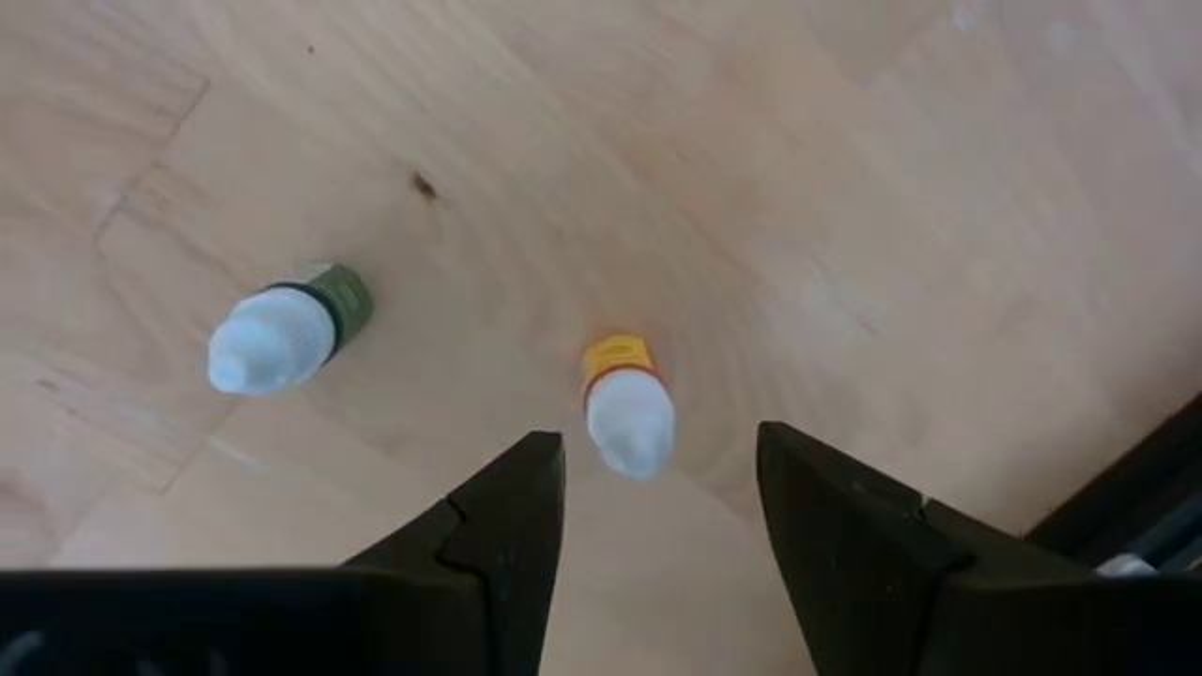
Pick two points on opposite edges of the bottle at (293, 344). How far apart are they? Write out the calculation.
True span ≈ 1.8 cm
Edges: (266, 290), (309, 375)
Span in the image = √((309 − 266)² + (375 − 290)²) = 95 px
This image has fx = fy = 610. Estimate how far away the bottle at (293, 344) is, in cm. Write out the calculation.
Depth = focal length × true span / span in the image = 610 × 1.8 / 95 = 11.6 cm
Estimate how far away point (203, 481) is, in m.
0.150
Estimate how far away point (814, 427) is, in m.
0.159
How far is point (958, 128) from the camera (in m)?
0.138
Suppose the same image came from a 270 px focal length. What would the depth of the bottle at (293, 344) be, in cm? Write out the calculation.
Depth = focal length × true span / span in the image = 270 × 1.8 / 95 = 5.1 cm
